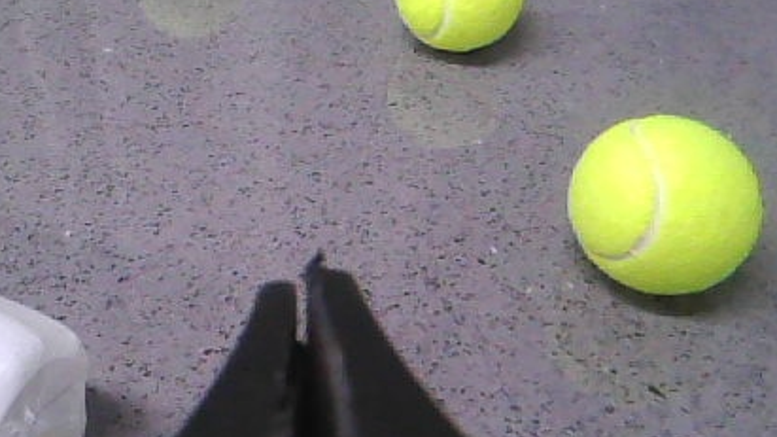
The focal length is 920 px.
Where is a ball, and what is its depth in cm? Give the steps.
Pixel: (664, 193)
Opposite edges: (665, 116), (665, 294)
Size in the image = 294 - 116 = 178 px
True size: about 6.4 cm
Depth = focal length * true size / size in the image = 920 * 6.4 / 178 = 33.1 cm
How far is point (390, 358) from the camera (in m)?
0.09
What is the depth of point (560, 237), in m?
0.38
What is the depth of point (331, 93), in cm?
46.6
